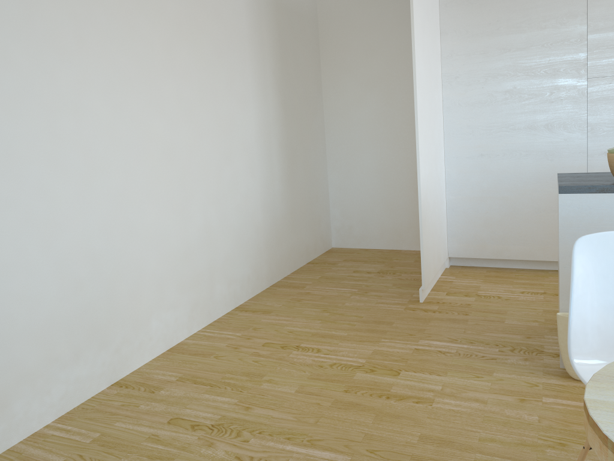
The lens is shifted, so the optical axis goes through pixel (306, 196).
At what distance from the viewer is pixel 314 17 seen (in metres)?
5.46

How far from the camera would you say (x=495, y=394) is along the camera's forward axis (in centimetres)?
254

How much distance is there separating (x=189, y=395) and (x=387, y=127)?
349 cm

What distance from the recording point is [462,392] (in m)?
2.57

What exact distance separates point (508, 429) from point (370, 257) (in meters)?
3.07

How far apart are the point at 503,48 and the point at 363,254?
236cm

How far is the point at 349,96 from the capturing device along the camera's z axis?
5.52 m

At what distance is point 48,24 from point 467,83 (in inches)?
126

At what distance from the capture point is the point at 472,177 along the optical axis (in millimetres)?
4535

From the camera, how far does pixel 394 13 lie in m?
5.21

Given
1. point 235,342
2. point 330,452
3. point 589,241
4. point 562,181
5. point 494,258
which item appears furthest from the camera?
point 494,258

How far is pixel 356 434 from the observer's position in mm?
2281

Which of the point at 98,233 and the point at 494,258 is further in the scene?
the point at 494,258

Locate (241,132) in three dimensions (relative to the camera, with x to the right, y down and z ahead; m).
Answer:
(-0.51, -0.51, 4.16)

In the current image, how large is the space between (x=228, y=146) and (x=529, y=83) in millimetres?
2443

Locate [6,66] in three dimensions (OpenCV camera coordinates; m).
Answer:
(-1.34, -0.58, 2.37)

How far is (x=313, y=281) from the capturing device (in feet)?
15.1

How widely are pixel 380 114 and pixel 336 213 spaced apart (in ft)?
3.84

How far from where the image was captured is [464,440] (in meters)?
2.19

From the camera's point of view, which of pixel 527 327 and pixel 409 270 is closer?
pixel 527 327

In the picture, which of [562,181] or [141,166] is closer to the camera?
[562,181]

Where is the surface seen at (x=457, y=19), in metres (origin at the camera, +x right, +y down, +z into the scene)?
(1.25, -1.47, 4.40)

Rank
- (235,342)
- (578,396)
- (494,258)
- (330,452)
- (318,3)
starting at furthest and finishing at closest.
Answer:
(318,3)
(494,258)
(235,342)
(578,396)
(330,452)
